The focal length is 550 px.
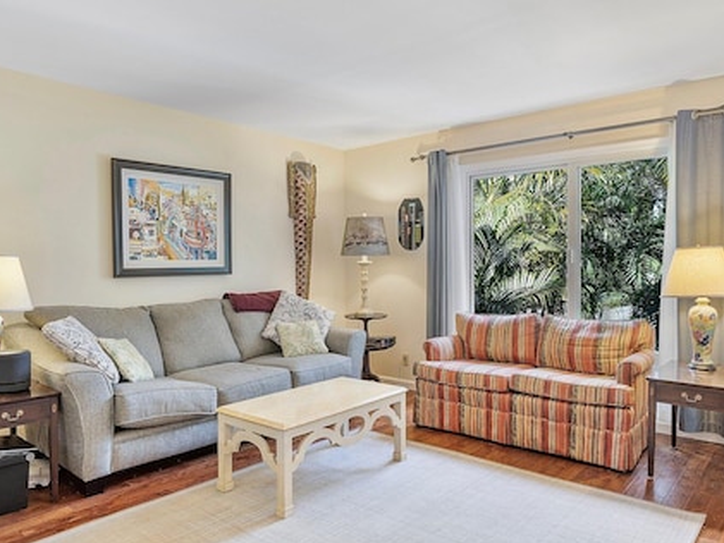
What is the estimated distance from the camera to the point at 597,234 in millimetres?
4384

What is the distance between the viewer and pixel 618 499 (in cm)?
290

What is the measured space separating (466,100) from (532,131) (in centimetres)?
75

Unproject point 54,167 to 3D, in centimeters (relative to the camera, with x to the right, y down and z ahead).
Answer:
(-204, -69, 357)

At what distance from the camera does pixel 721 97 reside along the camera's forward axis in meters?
3.69

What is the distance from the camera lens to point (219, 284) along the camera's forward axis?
4.64 metres

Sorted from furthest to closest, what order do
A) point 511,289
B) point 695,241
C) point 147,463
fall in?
point 511,289
point 695,241
point 147,463

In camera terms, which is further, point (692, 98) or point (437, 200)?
point (437, 200)

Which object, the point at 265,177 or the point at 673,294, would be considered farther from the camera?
the point at 265,177

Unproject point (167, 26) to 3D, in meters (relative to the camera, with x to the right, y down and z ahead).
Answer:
(-0.99, -1.25, 2.76)

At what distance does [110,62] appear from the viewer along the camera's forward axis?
3.23 meters

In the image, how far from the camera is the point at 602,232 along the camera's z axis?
14.3 feet

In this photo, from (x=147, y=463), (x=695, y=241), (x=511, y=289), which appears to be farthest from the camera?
(x=511, y=289)

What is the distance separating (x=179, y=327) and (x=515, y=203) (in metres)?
2.95

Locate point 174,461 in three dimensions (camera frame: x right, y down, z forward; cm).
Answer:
(-115, 116, 338)

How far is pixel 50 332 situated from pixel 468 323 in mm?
2897

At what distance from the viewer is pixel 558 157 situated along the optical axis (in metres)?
4.48

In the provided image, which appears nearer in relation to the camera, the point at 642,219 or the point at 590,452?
the point at 590,452

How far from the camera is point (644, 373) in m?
3.38

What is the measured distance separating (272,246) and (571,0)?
3250 mm

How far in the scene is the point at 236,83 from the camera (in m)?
3.64

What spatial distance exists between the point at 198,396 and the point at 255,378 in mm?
454

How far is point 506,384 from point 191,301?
2.47 m
